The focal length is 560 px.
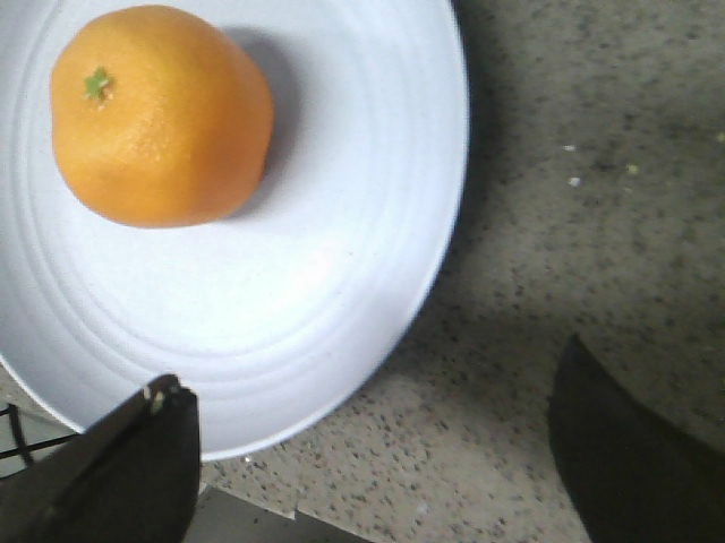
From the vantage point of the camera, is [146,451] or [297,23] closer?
[146,451]

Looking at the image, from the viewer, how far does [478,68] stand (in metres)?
0.19

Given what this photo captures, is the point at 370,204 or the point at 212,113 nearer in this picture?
the point at 212,113

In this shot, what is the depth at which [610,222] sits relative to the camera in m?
0.18

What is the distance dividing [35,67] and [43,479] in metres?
0.23

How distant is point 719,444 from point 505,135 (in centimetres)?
11.4

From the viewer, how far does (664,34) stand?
0.572 feet

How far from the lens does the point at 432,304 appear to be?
19.7cm

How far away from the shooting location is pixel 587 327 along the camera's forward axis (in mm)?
179

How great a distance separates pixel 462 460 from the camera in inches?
7.54

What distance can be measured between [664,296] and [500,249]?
2.00 inches

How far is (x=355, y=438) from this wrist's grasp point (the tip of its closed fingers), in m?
0.10

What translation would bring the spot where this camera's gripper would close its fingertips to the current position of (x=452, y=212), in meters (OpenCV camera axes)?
(0.024, -0.045, 0.045)

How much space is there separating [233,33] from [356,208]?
8.8 cm

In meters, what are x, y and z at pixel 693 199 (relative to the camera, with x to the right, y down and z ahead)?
(0.101, -0.018, 0.170)

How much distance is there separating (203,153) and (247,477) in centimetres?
12.9

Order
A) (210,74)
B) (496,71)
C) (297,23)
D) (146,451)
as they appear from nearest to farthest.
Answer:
(146,451), (210,74), (496,71), (297,23)

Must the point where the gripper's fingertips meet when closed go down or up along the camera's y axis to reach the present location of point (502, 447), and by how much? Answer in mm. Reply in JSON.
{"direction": "down", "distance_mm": 31}

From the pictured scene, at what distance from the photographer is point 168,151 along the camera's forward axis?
16.5 centimetres

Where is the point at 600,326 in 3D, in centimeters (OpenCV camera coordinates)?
(7.6, 2.2, 17.7)

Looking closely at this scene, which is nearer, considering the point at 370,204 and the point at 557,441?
the point at 557,441

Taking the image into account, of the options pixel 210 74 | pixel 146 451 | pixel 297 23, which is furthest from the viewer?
pixel 297 23

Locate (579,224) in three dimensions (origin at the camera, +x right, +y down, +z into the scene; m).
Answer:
(0.071, -0.011, 0.180)

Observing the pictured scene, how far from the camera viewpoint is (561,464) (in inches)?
4.40

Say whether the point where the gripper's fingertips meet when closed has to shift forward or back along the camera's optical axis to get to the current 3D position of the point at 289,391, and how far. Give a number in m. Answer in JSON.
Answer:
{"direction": "forward", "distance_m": 0.077}

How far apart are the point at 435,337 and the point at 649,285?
0.07 meters

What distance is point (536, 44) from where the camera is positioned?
187 millimetres
